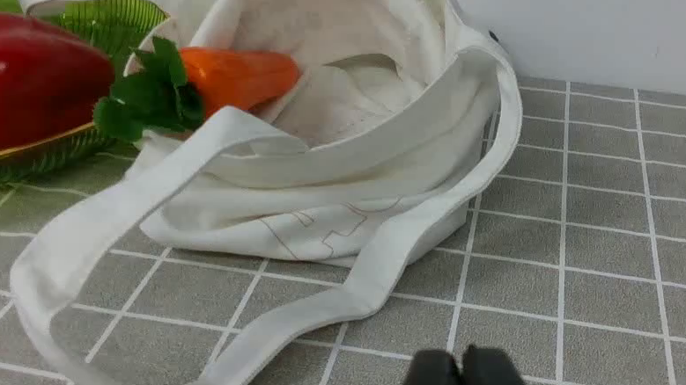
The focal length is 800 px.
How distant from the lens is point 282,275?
371mm

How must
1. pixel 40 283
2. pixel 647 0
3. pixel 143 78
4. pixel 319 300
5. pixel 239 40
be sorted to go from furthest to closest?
1. pixel 647 0
2. pixel 239 40
3. pixel 143 78
4. pixel 319 300
5. pixel 40 283

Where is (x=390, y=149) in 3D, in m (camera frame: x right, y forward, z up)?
(0.023, 0.379, 0.020)

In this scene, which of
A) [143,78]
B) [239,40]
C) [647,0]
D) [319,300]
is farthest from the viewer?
[647,0]

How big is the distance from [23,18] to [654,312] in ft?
1.15

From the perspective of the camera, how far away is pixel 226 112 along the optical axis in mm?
312

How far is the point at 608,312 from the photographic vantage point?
361mm

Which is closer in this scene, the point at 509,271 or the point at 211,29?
the point at 509,271

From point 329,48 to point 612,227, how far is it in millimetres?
212

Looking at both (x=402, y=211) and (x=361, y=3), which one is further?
(x=361, y=3)

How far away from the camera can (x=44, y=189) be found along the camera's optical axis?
0.42 meters

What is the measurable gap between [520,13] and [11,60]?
32.6 centimetres

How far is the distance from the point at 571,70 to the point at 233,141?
346 millimetres

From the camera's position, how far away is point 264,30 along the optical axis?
1.581 ft

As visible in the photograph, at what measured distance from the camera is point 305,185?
1.249 ft

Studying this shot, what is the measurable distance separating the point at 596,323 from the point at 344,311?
115mm

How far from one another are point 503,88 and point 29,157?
0.756 feet

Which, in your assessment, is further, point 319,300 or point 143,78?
point 143,78

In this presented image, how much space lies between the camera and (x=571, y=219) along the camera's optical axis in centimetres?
41.9

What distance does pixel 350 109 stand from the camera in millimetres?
492

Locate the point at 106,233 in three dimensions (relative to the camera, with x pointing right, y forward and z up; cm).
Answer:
(-7.7, 27.0, -1.3)

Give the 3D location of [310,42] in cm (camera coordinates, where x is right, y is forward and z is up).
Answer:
(-2.0, 50.8, 9.5)

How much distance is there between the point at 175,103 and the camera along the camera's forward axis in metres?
0.40
